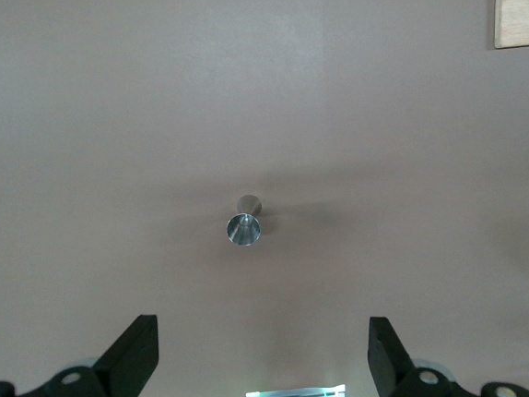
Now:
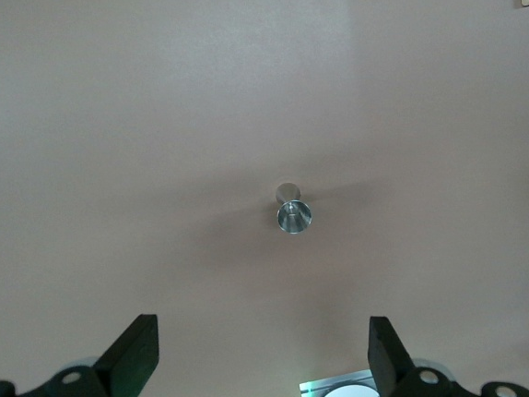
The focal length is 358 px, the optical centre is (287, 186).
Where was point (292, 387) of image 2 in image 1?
[239, 396]
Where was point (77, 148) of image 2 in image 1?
[50, 139]
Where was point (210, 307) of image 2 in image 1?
[165, 307]
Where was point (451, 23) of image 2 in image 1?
[423, 57]
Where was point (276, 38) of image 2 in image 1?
[250, 54]
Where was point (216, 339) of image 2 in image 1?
[168, 339]
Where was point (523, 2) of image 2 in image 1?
[496, 44]
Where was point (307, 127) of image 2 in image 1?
[273, 143]
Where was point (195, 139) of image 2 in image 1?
[164, 143]
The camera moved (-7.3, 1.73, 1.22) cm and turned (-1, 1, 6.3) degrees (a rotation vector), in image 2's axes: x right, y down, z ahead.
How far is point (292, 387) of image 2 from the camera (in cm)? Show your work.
Same point in image 1: (239, 396)
Lens distortion: small
With the camera's turn undone = (239, 396) rotated by (1, -1, -6.3) degrees = (256, 392)
Disparity in x = 256 − 292 = -36 px
Pixels from centre = 256 − 287 = -31 px
Depth = (focal length × move right − pixels from centre × move ahead) / disparity = (358 × (-7.3) − (-31) × 1.22) / (-36) = (-2613.4 − (-37.82)) / (-36) = -2575.58 / (-36) = 71.5 cm
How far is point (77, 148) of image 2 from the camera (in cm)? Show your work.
Same point in image 1: (50, 139)
Lens distortion: small
With the camera's turn undone = (50, 139) rotated by (1, -1, -6.3) degrees = (36, 159)
Disparity in x = 36 − 77 = -41 px
Pixels from centre = 36 − 287 = -251 px
Depth = (focal length × move right − pixels from centre × move ahead) / disparity = (358 × (-7.3) − (-251) × 1.22) / (-41) = (-2613.4 − (-306.22)) / (-41) = -2307.18 / (-41) = 56.3 cm
